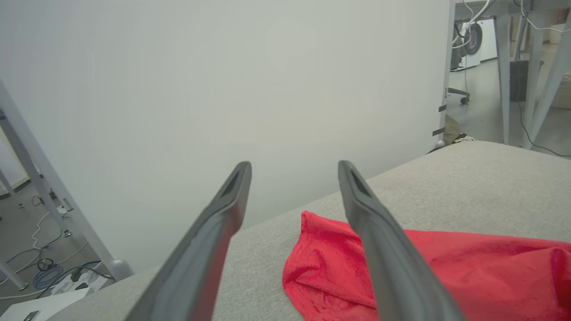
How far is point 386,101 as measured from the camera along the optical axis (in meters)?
0.716

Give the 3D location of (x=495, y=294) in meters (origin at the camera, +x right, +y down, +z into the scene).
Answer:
(0.188, 0.126, 0.181)

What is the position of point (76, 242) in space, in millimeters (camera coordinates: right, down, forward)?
(-1148, 492, 1146)

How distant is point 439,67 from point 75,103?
105.1 centimetres

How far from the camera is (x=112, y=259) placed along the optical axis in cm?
57.8

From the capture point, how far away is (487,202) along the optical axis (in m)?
0.358

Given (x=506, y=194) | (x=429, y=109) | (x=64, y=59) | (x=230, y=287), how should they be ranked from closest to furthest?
(x=230, y=287) < (x=506, y=194) < (x=64, y=59) < (x=429, y=109)

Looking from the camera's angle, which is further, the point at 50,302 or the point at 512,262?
the point at 50,302

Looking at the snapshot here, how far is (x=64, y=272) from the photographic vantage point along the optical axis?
90.4 centimetres

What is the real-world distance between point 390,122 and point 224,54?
580 mm

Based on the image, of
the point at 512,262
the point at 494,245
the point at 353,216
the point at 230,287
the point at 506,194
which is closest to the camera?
the point at 353,216

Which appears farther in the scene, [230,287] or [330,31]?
[330,31]

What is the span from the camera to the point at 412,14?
63.7 centimetres

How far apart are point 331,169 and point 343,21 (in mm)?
436

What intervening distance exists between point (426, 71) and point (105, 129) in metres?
0.951

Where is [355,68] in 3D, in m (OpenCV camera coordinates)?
(0.207, -0.249, 0.635)

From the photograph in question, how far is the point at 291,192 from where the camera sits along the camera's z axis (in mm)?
701

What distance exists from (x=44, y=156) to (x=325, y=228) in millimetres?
611

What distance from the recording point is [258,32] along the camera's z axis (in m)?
0.515

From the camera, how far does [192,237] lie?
6.5 centimetres

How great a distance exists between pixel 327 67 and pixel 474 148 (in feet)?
1.442

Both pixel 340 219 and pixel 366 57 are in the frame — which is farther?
pixel 366 57

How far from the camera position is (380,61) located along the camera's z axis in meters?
0.657
